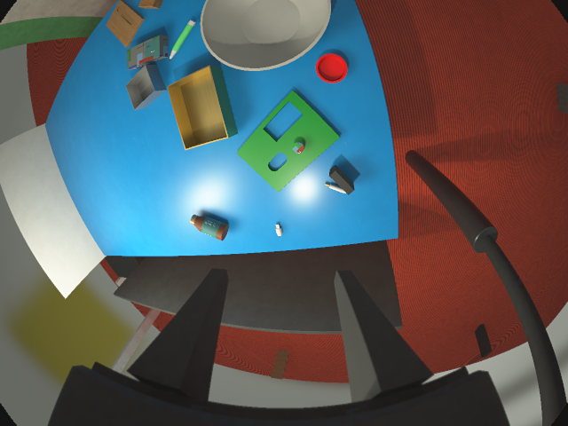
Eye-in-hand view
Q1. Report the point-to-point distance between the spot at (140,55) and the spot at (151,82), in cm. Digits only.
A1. 9.8

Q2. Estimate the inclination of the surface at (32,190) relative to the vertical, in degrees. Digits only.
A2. 0

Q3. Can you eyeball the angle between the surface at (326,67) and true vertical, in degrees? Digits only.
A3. 89

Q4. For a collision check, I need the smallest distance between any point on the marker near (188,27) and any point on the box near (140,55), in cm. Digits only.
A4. 1.4

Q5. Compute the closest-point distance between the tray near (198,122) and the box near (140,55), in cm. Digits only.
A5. 9.0

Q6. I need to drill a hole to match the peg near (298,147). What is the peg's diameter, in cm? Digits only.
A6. 2.3

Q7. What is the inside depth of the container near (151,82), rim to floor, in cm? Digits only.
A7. 4.0

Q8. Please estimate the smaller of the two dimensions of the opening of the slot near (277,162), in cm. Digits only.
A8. 2.5

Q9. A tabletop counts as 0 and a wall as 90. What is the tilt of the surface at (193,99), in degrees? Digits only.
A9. 0

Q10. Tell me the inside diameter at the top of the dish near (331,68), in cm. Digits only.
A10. 5.0

